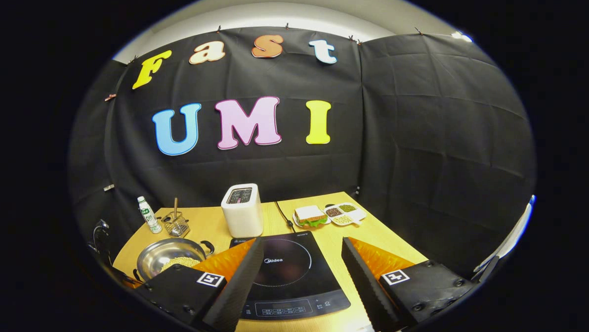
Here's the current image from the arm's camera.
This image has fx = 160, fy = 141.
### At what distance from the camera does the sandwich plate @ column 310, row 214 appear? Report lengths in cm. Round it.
Looks like 59 centimetres.

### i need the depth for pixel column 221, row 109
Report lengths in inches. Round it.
That's 30 inches.

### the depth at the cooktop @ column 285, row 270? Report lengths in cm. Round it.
31 centimetres from the camera.

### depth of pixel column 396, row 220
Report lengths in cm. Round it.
It's roughly 84 centimetres from the lens.

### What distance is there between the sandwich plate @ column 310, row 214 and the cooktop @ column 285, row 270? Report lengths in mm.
Estimated: 303 millimetres.

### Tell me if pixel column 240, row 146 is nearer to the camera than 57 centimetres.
No.

